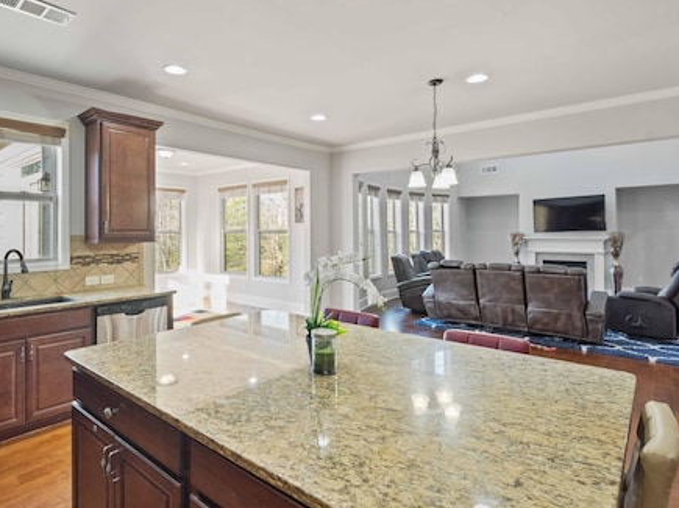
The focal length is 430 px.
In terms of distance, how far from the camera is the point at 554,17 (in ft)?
8.79

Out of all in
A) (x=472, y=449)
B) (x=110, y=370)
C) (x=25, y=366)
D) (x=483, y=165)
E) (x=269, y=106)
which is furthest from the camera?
(x=483, y=165)

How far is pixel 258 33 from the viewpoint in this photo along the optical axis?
106 inches

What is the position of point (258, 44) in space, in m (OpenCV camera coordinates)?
(-0.56, -1.43, 2.84)

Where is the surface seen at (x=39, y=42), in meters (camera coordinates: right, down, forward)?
(-1.99, -1.41, 2.62)

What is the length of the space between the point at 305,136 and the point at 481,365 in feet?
14.7

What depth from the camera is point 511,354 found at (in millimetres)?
1946

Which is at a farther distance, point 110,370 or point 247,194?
point 247,194

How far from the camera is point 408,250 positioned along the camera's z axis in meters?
9.71

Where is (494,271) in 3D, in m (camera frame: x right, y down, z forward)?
(1.95, 0.22, 5.79)

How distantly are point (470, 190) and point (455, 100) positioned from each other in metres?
6.94

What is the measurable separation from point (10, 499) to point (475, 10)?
3729mm

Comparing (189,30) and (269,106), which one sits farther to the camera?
(269,106)

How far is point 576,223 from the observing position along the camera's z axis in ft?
30.7

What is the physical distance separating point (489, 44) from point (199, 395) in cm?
291

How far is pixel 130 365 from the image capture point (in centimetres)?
163

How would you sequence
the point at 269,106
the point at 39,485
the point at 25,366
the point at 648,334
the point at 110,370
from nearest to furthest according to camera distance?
the point at 110,370 < the point at 39,485 < the point at 25,366 < the point at 269,106 < the point at 648,334

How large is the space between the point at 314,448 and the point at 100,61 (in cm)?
319

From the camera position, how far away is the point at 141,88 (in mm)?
3546

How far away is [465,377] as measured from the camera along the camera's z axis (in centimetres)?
163

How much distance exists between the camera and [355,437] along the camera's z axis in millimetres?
1117

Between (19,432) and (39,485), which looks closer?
(39,485)

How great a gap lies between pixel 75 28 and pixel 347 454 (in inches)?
113
